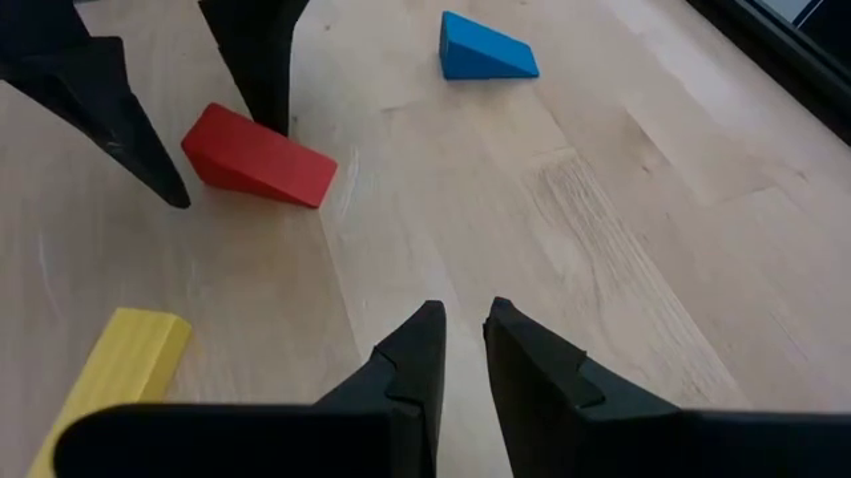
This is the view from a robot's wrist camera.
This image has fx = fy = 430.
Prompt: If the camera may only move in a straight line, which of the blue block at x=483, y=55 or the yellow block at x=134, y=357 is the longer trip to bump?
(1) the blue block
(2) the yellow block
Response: (1) the blue block

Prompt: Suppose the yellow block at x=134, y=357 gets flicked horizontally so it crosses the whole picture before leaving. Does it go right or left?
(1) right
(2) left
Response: (1) right

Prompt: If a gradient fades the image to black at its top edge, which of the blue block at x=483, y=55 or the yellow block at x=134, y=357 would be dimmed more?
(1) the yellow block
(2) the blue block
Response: (2) the blue block

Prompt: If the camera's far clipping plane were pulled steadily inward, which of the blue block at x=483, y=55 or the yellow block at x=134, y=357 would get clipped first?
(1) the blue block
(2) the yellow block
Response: (1) the blue block

